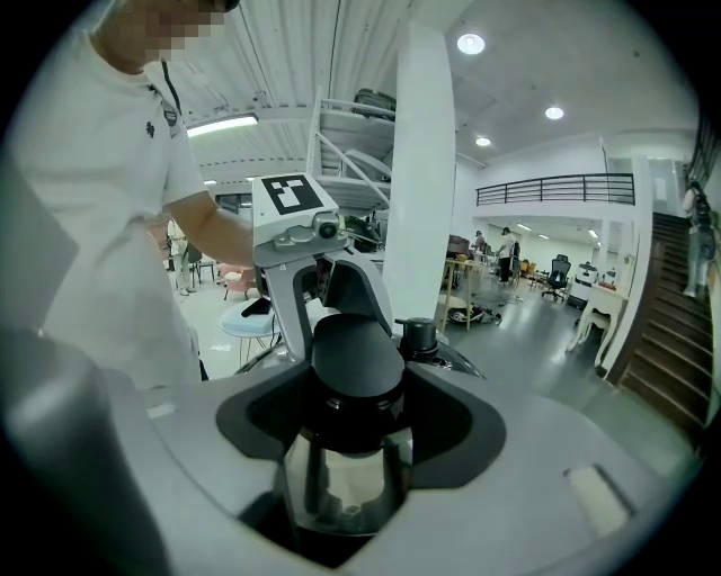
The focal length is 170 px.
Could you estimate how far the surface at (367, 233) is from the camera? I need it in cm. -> The camera sees the surface at (367, 233) at a depth of 106 centimetres.
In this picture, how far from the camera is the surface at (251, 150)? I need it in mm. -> Relative to the camera, the surface at (251, 150) sits at a depth of 2703 millimetres.
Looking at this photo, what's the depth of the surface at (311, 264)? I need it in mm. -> The distance from the camera to the surface at (311, 264) is 164 millimetres.
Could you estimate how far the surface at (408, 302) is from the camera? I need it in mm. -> The distance from the camera to the surface at (408, 302) is 857 millimetres.
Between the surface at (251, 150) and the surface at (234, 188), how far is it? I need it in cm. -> Straight-line distance, the surface at (234, 188) to the surface at (251, 150): 250 centimetres.
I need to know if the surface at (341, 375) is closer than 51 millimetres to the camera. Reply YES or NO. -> NO
